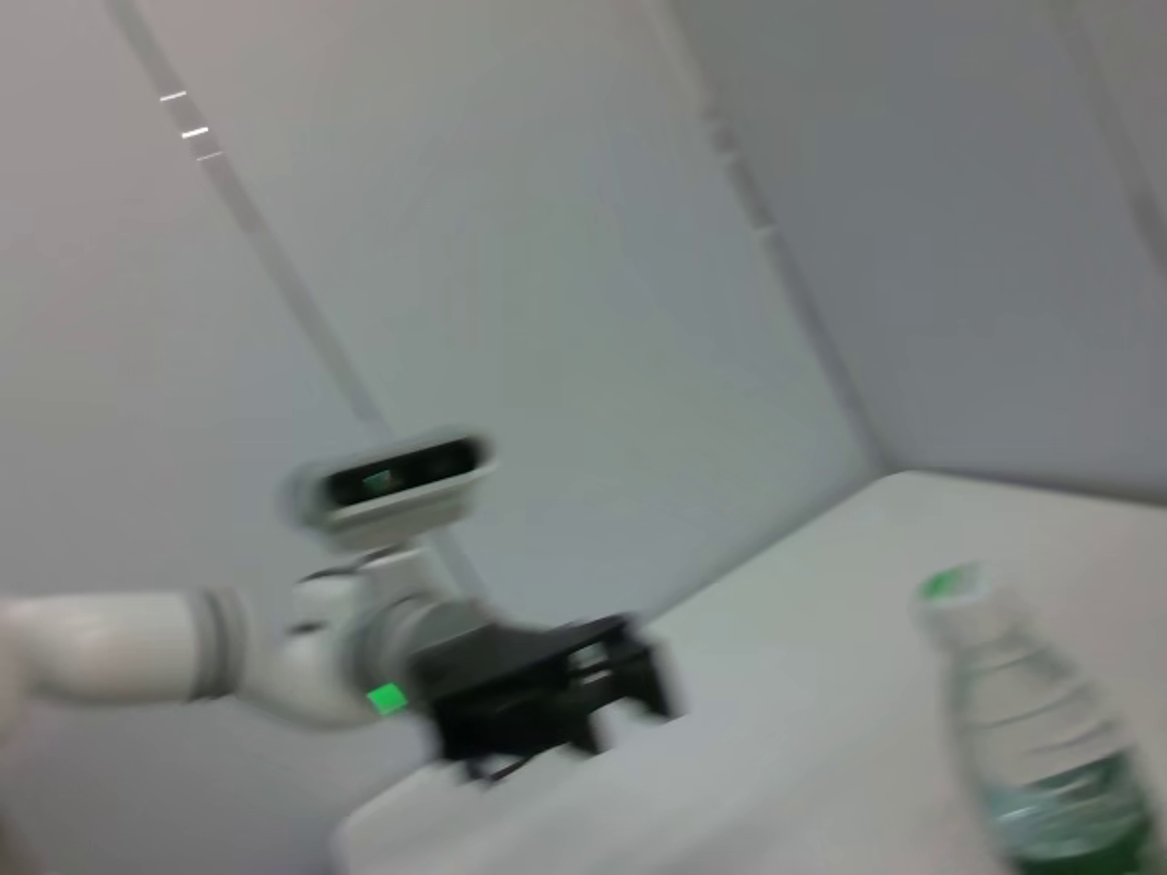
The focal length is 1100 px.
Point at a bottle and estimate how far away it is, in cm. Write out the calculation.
Location: (1047, 766)
Opposite edges: (961, 760), (1103, 701)
Apparent span = sqrt((1103 - 961)^2 + (760 - 701)^2) = 154 px
Physical span: about 5.3 cm
Distance from the camera = focal length * physical span / apparent span = 1100 * 5.3 / 154 = 37.9 cm
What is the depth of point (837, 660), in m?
0.752
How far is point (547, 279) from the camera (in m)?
0.927
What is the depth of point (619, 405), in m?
0.958
